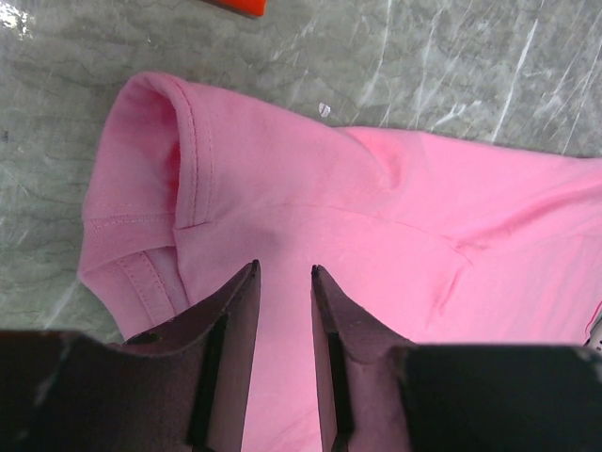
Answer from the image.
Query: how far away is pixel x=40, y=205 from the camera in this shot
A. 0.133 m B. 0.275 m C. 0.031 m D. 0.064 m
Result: A.
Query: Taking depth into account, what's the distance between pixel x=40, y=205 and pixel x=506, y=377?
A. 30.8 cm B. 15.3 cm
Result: B.
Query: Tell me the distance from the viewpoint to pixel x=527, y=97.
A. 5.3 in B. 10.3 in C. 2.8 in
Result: B.
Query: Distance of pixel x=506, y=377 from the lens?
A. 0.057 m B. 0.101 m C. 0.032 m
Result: C.
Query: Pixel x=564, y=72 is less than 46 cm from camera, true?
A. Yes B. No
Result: A.
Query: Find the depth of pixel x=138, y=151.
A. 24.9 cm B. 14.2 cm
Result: B.
